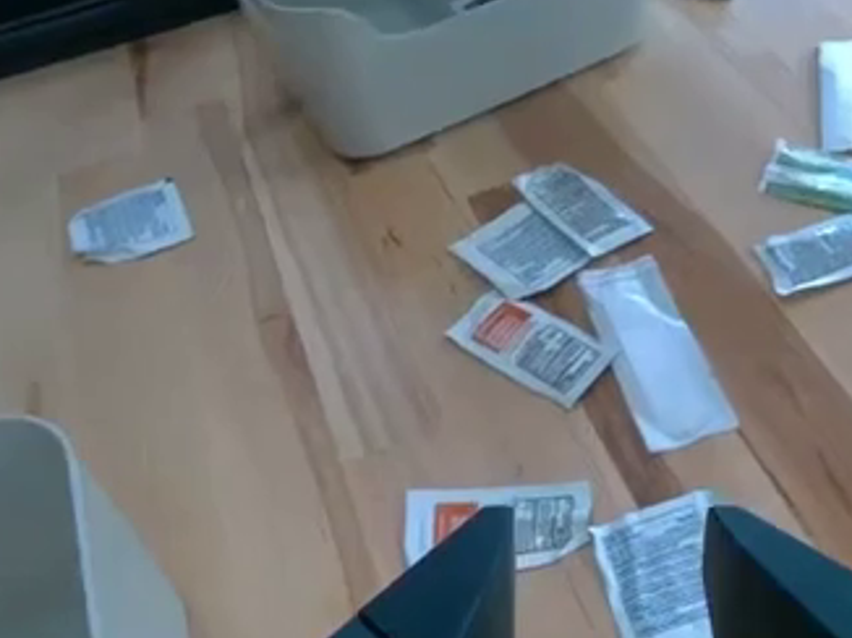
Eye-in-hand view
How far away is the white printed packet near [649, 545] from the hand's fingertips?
My estimate: 17.2 centimetres.
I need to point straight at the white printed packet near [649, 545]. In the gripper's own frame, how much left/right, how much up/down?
The gripper should go 2.5 centimetres to the right and 8.8 centimetres down.
